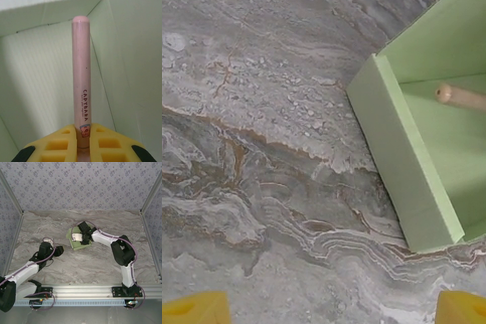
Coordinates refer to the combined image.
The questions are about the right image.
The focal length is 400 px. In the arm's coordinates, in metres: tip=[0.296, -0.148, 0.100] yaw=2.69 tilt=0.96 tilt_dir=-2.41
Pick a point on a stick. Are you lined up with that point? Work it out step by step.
Stick: at (481, 100)
Where the gripper would land if lowered straight down: (233, 323)
Gap right in the picture ≈ 0.113 m
Gap up in the picture ≈ 0.114 m
Picture right, in the arm's axes = (cos(yaw), sin(yaw)) = (cos(2.69), sin(2.69)) = (-0.900, 0.436)
Picture up, in the arm's axes = (-sin(yaw), cos(yaw)) = (-0.436, -0.900)
Move = gap right × picture right + gap up × picture up = 0.113 × (-0.900, 0.436) + 0.114 × (-0.436, -0.900) = (-0.151, -0.053) m
New position = tip + move = (0.296, -0.148) + (-0.151, -0.053) = (0.145, -0.201) m
Distance to move = √((-0.151)² + (-0.053)²) = 0.160 m
Lined up (within 0.02 m)? 0.160 ≥ 0.02, so no
